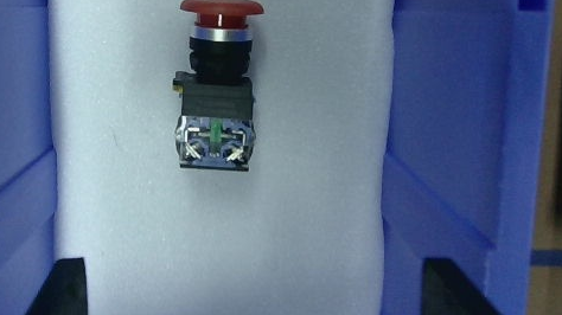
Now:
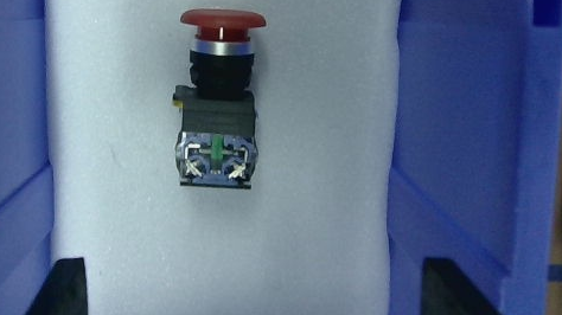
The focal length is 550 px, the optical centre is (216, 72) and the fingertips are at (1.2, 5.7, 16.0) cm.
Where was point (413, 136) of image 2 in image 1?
[406, 121]
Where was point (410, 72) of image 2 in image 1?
[404, 59]
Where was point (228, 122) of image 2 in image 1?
[227, 106]
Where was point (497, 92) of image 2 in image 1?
[485, 75]
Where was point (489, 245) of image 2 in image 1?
[476, 221]
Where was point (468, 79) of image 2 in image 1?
[459, 64]
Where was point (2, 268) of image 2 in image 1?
[9, 244]
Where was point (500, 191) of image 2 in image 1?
[487, 169]
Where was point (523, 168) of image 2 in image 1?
[508, 147]
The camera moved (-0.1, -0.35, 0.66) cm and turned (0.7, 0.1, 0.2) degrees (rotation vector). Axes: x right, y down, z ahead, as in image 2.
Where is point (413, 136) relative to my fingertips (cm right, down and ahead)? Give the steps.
Same point in image 1: (406, 121)
Lens distortion: small
With the camera's turn undone = (406, 121) rotated by (-0.7, -0.1, -0.2) degrees = (405, 127)
Disparity in y = 127 - 136 = -9 px, too small to triangulate
Depth ~ 24.7 cm
Right of the camera = (x - centre x) * depth / focal length = (413 - 216) * 24.7 / 550 = 8.8 cm
Down from the camera = (y - centre y) * depth / focal length = (136 - 72) * 24.7 / 550 = 2.9 cm
Offset = (right, down, depth) - fingertips = (8.8, 2.9, 24.7) - (1.2, 5.7, 16.0) = (7.6, -2.8, 8.7) cm
If I closed now, would that point be between the fingertips? no
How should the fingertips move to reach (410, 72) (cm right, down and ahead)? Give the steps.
Same point in image 1: (404, 59)
Lens distortion: small
With the camera's turn undone = (404, 59) rotated by (-0.7, -0.1, -0.2) degrees = (403, 65)
Disparity in x = 403 - 410 = -7 px, too small to triangulate
Depth ~ 25.1 cm
Right of the camera = (x - centre x) * depth / focal length = (410 - 216) * 25.1 / 550 = 8.9 cm
Down from the camera = (y - centre y) * depth / focal length = (72 - 72) * 25.1 / 550 = 0.0 cm
Offset = (right, down, depth) - fingertips = (8.9, 0.0, 25.1) - (1.2, 5.7, 16.0) = (7.7, -5.7, 9.1) cm
If I closed now, would that point be between the fingertips? no
